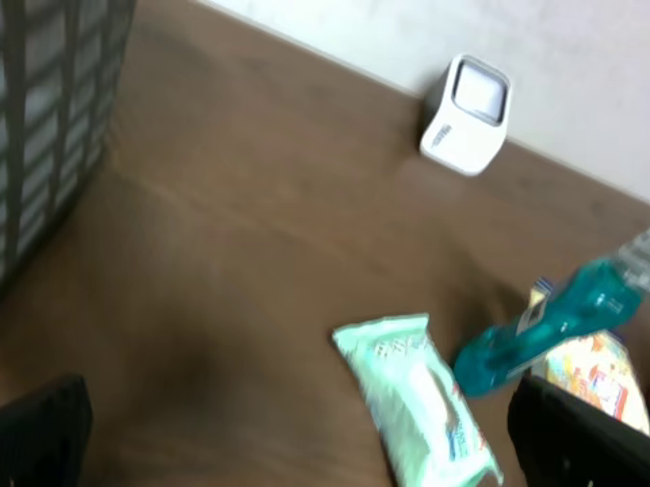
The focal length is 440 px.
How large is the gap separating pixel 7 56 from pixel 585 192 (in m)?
0.726

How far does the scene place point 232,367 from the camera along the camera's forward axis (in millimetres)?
276

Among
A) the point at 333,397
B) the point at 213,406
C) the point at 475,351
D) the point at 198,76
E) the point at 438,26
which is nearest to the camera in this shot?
the point at 213,406

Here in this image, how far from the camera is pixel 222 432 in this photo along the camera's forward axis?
0.818 ft

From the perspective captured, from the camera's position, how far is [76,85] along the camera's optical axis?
0.633ft

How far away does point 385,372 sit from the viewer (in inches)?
11.23

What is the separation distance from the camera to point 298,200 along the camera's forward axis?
1.301 feet

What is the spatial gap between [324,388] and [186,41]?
40.3 centimetres

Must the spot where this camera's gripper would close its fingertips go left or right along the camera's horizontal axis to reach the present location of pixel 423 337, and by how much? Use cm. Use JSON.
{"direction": "right", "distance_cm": 7.7}

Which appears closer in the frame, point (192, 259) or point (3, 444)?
point (3, 444)

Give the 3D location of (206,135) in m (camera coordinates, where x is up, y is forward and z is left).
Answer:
(0.099, 0.398, 0.109)

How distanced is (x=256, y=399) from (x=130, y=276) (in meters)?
0.115

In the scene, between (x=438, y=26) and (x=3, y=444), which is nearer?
(x=3, y=444)

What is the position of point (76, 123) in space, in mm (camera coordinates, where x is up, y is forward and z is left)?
(61, 215, 126)

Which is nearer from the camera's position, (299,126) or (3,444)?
(3,444)

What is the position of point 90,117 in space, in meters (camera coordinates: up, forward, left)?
(0.069, 0.231, 0.129)

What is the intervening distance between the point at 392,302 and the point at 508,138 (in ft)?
1.404

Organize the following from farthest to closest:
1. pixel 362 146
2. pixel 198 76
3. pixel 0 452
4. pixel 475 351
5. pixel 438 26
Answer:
1. pixel 438 26
2. pixel 362 146
3. pixel 198 76
4. pixel 475 351
5. pixel 0 452

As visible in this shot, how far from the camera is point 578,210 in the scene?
2.047ft

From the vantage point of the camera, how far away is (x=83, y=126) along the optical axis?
229 mm

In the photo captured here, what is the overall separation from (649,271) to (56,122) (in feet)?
1.027

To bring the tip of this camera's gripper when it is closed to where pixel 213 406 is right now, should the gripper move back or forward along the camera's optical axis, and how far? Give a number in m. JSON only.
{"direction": "forward", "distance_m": 0.161}

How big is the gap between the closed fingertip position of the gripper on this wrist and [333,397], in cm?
21.0

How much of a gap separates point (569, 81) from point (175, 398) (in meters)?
0.627

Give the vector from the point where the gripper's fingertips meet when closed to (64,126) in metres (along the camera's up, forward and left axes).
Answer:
(0.090, 0.105, 0.117)

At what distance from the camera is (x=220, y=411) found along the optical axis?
255 millimetres

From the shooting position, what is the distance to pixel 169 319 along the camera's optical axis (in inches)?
10.89
